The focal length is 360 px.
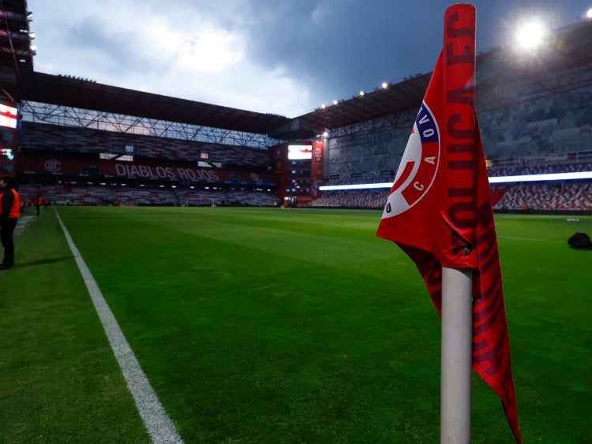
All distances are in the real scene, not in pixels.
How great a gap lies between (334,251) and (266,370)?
255 inches

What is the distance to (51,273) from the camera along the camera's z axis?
666cm

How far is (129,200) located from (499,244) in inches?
2777

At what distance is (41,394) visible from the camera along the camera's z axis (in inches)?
101

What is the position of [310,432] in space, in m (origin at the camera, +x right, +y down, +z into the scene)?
(0.09, 1.20, 2.02)

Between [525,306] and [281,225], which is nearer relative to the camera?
[525,306]

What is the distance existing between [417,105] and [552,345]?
50644 mm

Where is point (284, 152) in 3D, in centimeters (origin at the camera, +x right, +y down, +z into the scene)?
(-236, -1536, 7906)

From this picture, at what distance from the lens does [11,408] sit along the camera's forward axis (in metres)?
2.41

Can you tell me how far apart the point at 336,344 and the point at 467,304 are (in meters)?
2.34

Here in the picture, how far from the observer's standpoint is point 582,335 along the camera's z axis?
334cm

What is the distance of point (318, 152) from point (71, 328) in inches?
2827

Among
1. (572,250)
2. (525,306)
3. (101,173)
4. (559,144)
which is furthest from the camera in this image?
(101,173)

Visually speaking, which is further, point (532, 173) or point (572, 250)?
point (532, 173)

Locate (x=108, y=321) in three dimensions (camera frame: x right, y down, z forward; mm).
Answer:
(-2035, 1081, 4038)

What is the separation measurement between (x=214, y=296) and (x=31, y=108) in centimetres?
7346

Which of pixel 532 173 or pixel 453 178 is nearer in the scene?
pixel 453 178

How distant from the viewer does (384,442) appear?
1915 mm

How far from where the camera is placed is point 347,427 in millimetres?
2048

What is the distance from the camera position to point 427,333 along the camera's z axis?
11.4ft

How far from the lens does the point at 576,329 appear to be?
3.50 m

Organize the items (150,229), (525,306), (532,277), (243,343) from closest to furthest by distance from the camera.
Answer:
1. (243,343)
2. (525,306)
3. (532,277)
4. (150,229)

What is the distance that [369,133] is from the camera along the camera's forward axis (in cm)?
5816
